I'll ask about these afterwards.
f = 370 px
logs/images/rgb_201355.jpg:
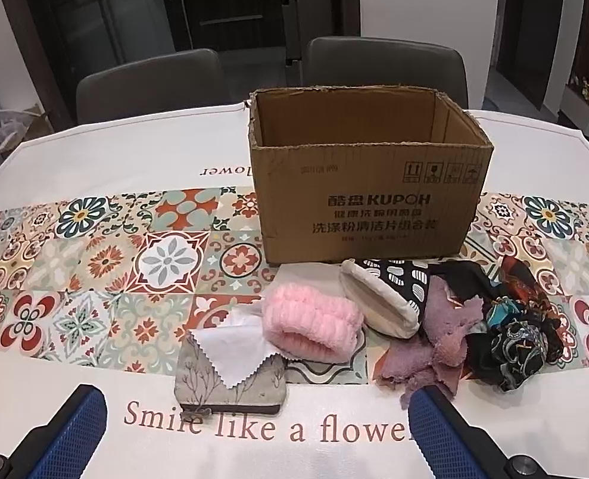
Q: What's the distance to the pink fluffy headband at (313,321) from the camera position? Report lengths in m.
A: 0.304 meters
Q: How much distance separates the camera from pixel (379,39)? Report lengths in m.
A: 0.729 meters
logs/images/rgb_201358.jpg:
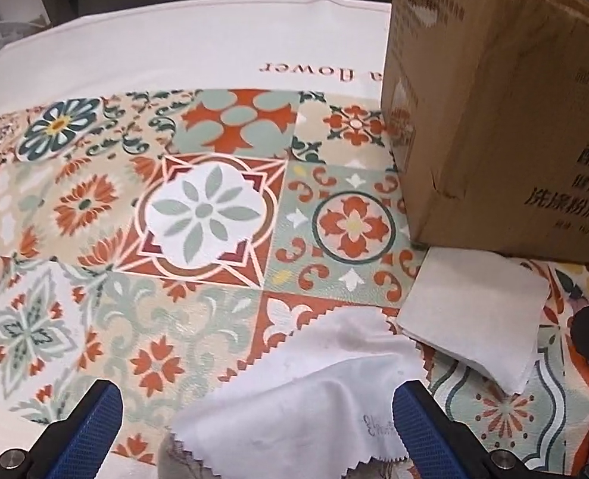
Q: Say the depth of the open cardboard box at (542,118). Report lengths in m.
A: 0.120 meters
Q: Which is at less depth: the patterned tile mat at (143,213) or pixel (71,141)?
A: The patterned tile mat at (143,213)
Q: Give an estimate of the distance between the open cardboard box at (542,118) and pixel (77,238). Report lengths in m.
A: 0.265 meters
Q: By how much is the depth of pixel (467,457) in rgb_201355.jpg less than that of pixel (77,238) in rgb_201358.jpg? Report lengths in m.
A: 0.141 meters
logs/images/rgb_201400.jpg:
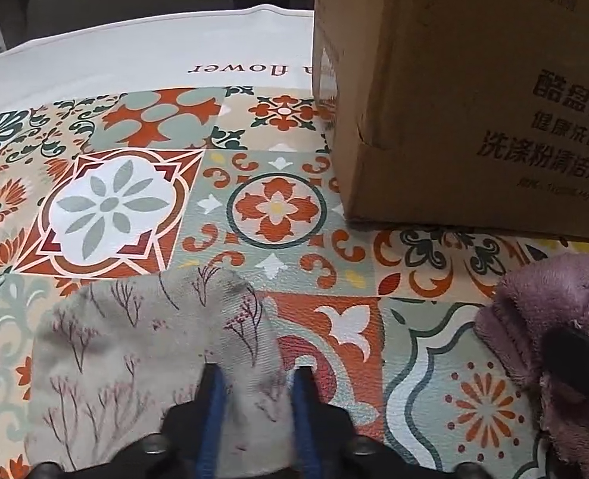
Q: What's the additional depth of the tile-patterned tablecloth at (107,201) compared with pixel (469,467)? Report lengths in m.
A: 0.120 meters
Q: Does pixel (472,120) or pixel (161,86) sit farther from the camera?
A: Pixel (161,86)
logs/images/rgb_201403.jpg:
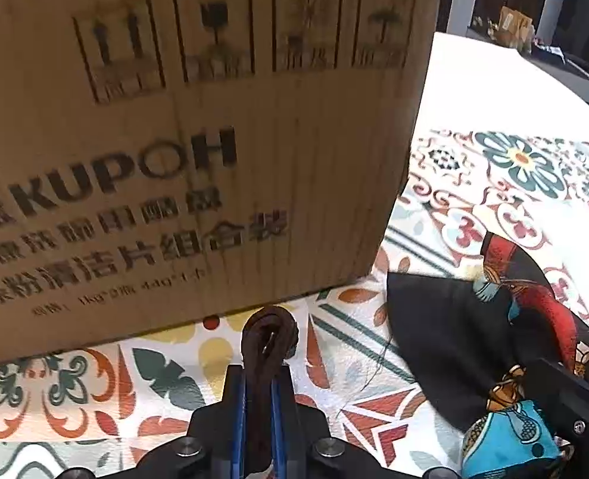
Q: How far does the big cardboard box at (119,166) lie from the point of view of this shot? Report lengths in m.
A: 0.088 meters
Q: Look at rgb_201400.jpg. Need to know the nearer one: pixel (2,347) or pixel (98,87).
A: Pixel (2,347)
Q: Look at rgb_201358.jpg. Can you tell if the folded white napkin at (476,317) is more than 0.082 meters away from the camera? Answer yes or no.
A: Yes
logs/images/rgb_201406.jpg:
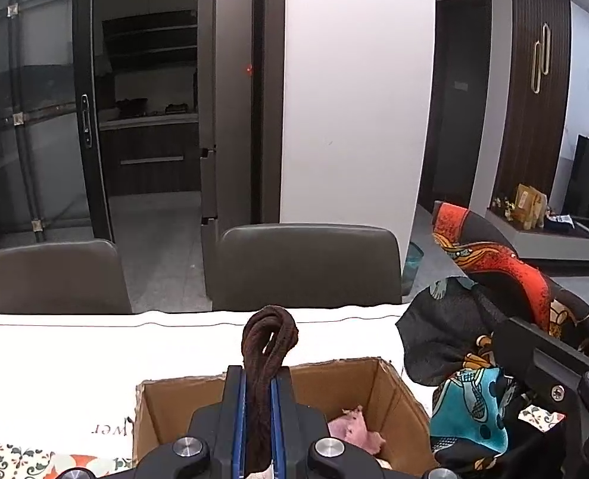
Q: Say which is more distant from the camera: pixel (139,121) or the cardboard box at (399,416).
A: Pixel (139,121)
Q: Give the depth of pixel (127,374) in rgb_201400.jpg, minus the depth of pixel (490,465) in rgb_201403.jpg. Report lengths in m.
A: 0.022 meters
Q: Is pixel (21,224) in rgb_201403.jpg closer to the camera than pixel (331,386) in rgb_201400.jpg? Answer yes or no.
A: Yes
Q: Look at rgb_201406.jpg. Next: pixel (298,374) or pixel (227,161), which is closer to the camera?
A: Pixel (298,374)
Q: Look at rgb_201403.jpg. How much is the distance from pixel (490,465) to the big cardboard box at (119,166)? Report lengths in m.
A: 0.151 meters
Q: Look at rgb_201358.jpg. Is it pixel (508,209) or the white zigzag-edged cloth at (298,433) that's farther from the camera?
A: Pixel (508,209)
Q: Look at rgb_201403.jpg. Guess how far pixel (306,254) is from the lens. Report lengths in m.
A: 0.145 meters
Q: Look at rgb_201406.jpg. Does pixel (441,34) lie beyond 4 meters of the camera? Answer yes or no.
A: No
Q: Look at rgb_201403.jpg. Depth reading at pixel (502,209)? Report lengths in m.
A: 0.231 meters
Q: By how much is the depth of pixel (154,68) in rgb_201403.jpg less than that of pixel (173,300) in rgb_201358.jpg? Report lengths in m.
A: 0.116 meters
